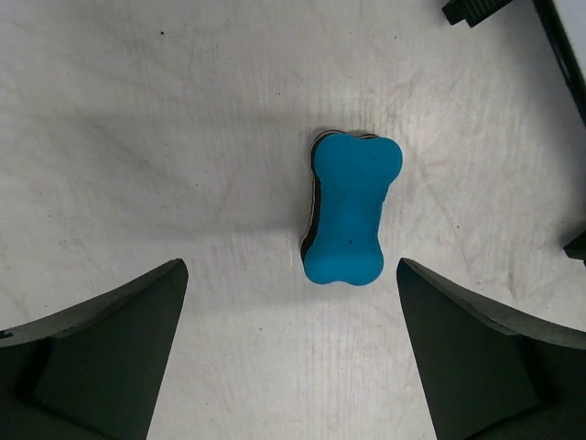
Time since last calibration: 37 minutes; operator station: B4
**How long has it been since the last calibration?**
It has been 37 minutes since the last calibration.

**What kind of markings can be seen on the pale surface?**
Faint smudges and small dark specks

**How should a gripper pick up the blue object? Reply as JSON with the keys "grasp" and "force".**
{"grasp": "close on both sides of the narrow middle", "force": "gentle"}

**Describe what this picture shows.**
A blue, bone-shaped object with a dark underside lies on a pale, marked surface between two dark gripper fingers, with part of a black-edged object at the upper right.

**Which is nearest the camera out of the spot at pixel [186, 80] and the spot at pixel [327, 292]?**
spot at pixel [186, 80]

